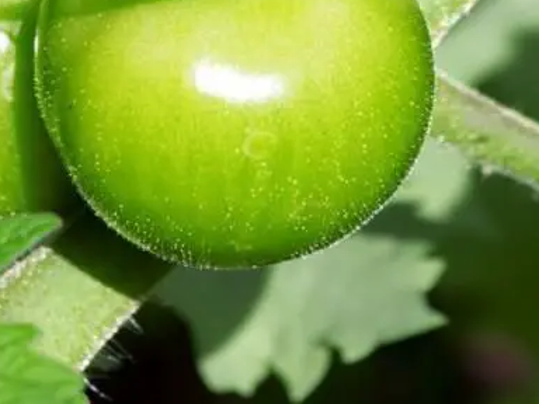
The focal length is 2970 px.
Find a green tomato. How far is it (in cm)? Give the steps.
Position in the image: (237, 98)
Opposite edges: (44, 115), (431, 82)
Size in the image = sqrt((431 - 44)^2 + (115 - 82)^2) = 388 px
True size ≈ 4.3 cm
Distance = focal length * true size / size in the image = 2970 * 4.3 / 388 = 32.9 cm
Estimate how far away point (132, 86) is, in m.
0.329
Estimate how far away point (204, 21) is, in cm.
32.7
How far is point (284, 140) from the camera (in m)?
0.330
